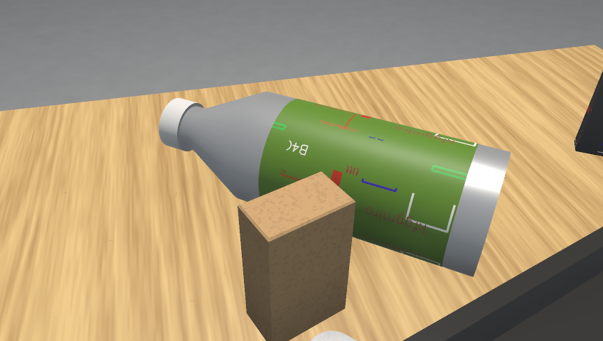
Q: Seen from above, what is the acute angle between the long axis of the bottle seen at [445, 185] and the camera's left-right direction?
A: 25°
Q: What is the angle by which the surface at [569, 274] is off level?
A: 90°
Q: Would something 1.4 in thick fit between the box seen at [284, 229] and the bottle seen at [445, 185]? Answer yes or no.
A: No
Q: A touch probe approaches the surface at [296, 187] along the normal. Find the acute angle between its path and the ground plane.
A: 90°
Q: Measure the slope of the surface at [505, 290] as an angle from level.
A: 0°
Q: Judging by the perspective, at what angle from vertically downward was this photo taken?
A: 52°
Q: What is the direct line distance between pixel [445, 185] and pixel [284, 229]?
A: 3.3 in
